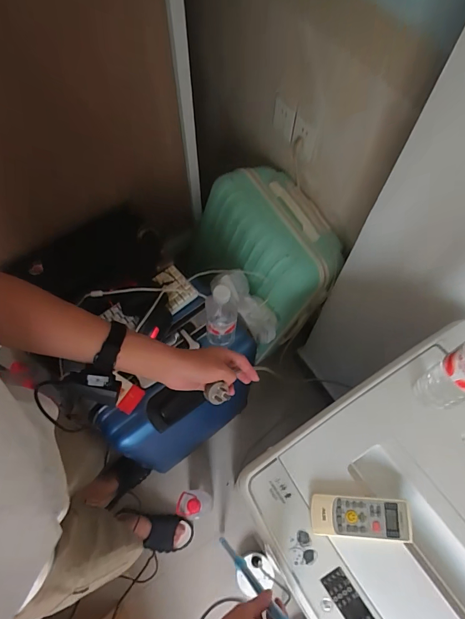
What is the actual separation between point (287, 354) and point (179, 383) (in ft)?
3.125

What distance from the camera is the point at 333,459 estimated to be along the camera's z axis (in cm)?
54.1

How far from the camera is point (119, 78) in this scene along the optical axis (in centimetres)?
101.1

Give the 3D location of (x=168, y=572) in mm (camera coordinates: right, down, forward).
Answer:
(-217, 893, 1147)

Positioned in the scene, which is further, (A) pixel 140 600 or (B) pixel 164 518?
(B) pixel 164 518

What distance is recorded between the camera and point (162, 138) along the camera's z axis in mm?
1137

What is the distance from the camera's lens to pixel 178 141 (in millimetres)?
1136

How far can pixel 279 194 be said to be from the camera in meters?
1.130

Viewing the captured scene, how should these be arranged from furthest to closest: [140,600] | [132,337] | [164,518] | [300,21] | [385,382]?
[164,518], [140,600], [300,21], [385,382], [132,337]

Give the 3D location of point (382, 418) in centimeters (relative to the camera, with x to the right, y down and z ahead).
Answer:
(23.3, 17.2, 56.1)

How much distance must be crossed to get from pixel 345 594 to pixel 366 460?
18.4 cm

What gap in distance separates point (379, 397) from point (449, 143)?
493mm

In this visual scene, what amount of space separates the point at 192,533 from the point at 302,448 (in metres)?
0.933

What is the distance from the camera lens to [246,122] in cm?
126.6

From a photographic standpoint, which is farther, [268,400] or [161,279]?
[268,400]

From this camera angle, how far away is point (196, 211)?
132.2 cm

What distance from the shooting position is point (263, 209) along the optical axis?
1.040 meters

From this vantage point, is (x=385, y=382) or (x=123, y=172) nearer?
(x=385, y=382)

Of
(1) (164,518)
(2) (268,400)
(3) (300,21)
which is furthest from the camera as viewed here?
(2) (268,400)

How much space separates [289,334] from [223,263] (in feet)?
1.117

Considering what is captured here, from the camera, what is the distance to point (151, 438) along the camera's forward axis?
103.7 cm

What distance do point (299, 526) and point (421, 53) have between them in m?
0.991

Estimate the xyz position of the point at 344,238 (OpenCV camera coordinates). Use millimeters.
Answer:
(321, -196, 1093)
